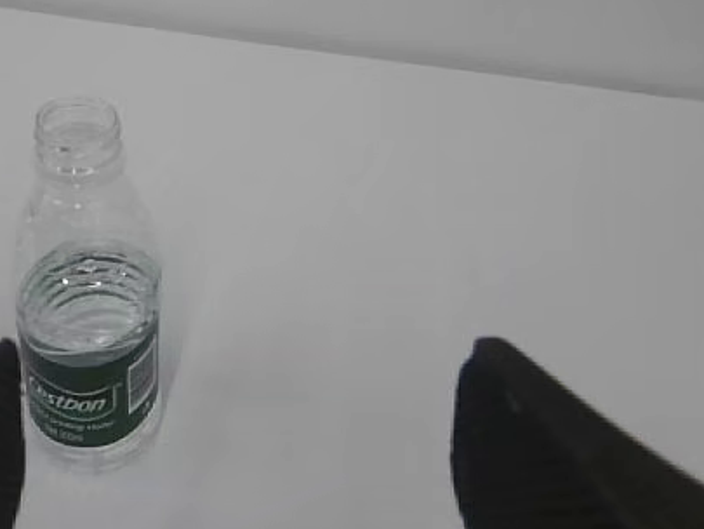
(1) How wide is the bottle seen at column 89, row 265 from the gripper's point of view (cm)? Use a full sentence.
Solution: The real-world width of the bottle seen at column 89, row 265 is close to 5.3 cm.
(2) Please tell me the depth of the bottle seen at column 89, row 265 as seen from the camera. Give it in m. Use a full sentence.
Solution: Looking through the camera, the bottle seen at column 89, row 265 is about 0.318 m away.
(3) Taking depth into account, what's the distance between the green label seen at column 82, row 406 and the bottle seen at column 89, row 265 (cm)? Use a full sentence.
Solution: The real-world distance between the green label seen at column 82, row 406 and the bottle seen at column 89, row 265 is approximately 6.6 cm.
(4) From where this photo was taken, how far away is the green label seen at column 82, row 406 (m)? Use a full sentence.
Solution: Seen from the camera, the green label seen at column 82, row 406 lies at a depth of 0.346 m.
